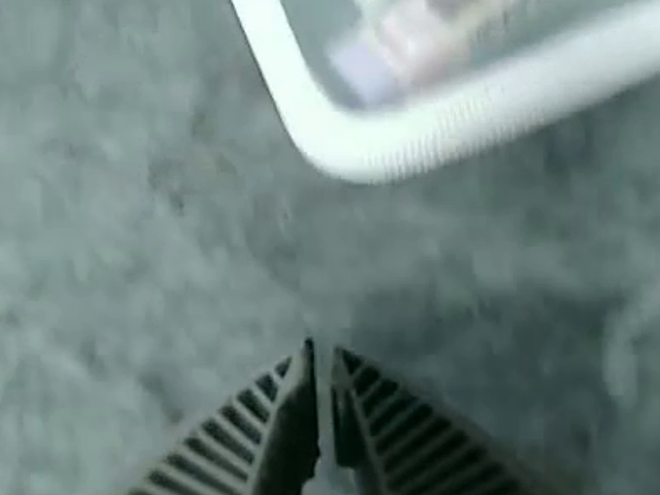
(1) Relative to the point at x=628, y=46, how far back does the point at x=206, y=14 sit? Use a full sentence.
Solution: The difference in camera distance, the point at x=206, y=14 minus the point at x=628, y=46, is 2.8 cm.
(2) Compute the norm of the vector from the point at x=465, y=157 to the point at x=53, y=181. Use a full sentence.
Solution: The real-world distance between the point at x=465, y=157 and the point at x=53, y=181 is approximately 9.3 cm.
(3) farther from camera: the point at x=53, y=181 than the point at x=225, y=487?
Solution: yes
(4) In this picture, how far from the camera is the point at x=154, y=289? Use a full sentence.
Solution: The estimated depth of the point at x=154, y=289 from the camera is 16.6 cm.
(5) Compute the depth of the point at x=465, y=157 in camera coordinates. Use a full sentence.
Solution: The picture puts the point at x=465, y=157 at a depth of 15.5 cm.
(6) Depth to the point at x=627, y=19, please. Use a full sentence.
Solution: The picture puts the point at x=627, y=19 at a depth of 15.3 cm.
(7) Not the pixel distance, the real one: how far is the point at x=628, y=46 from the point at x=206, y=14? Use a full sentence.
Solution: The distance separating the point at x=628, y=46 and the point at x=206, y=14 is roughly 9.4 cm.
